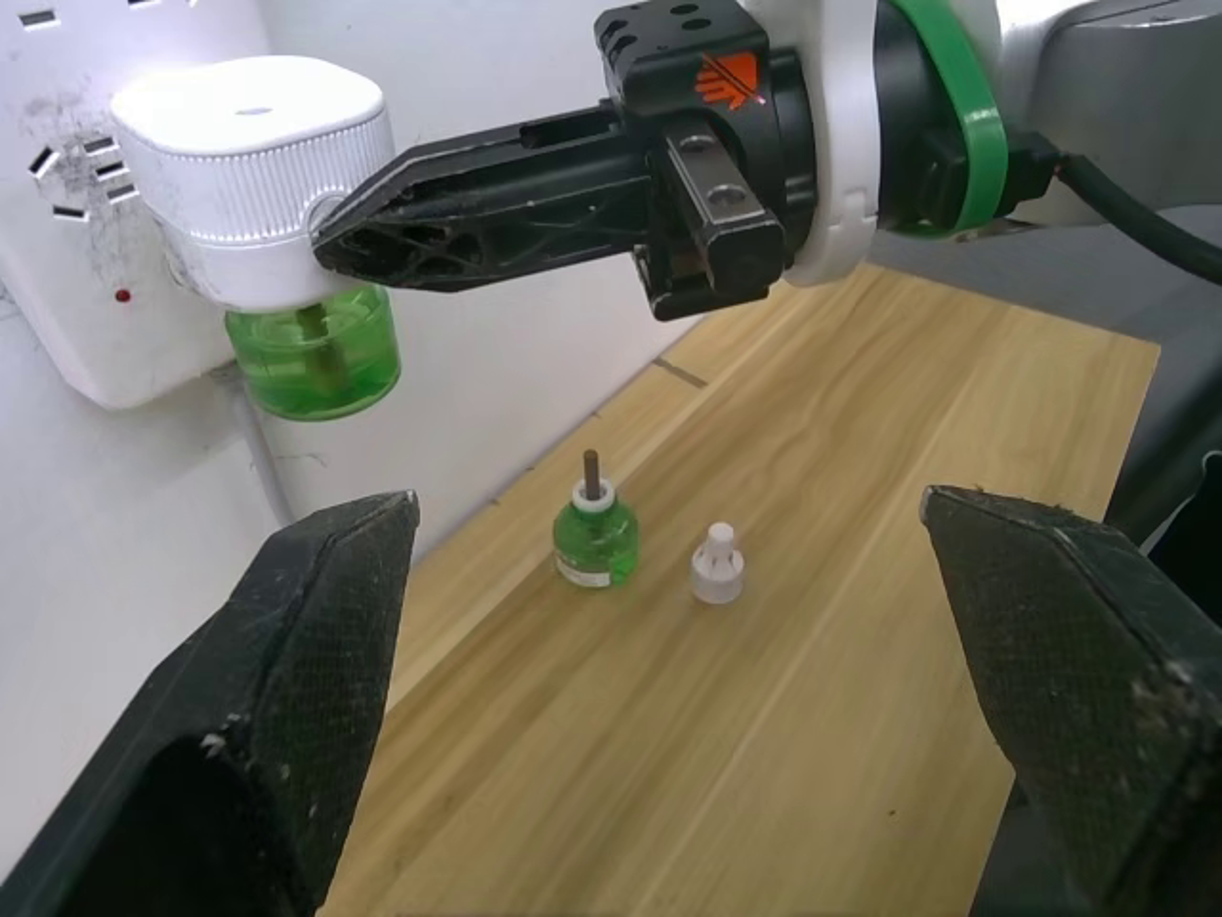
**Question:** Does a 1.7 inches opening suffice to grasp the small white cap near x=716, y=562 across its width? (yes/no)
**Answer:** yes

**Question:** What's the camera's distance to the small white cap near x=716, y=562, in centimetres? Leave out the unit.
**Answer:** 37.6

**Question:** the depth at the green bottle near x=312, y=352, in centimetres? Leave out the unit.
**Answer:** 19.7

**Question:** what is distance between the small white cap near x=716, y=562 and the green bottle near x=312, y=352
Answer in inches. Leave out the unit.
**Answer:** 9.2

